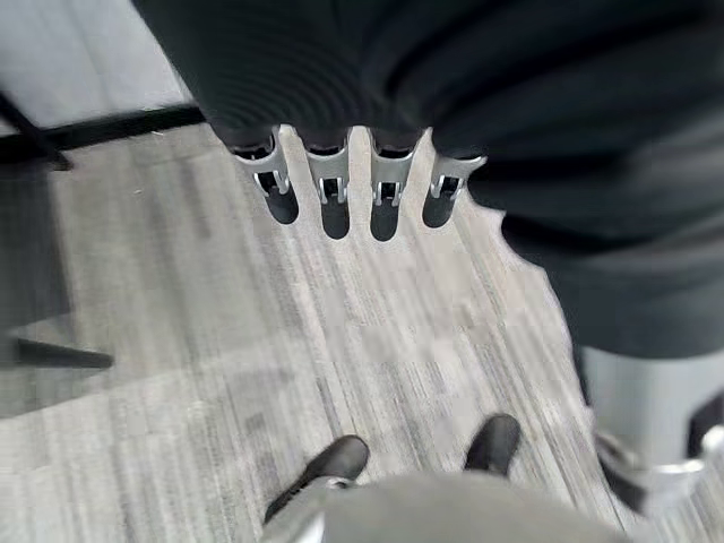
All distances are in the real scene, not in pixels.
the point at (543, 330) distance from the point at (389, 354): 293 millimeters
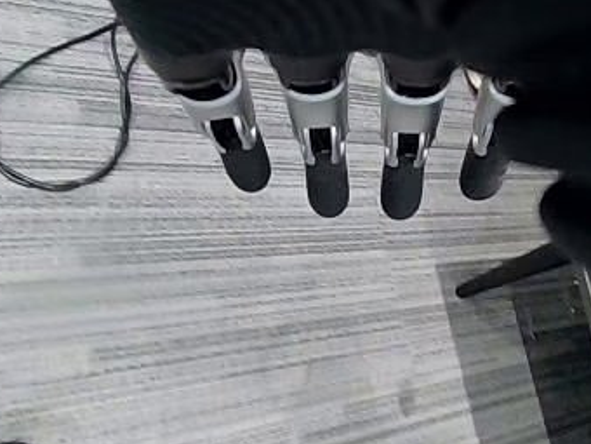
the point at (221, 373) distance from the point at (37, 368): 185 millimeters
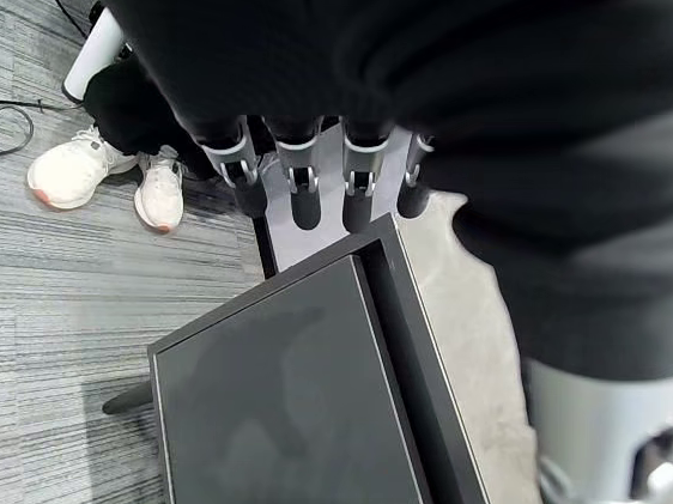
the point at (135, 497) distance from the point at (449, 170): 760 millimeters
